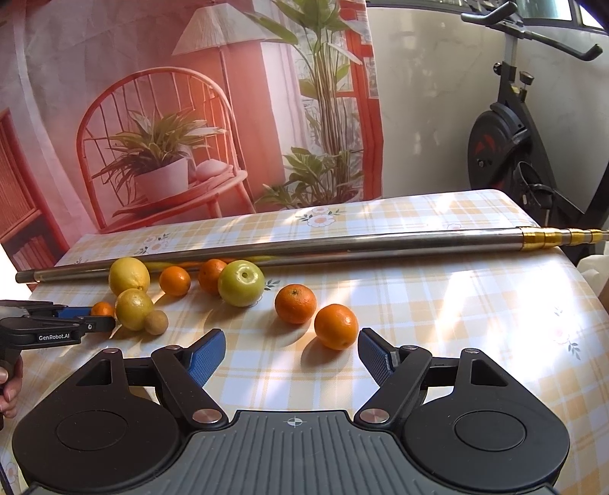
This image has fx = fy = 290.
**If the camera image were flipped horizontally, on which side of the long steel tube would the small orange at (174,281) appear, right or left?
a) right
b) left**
a

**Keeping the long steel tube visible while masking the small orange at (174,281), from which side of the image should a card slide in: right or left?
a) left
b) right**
a

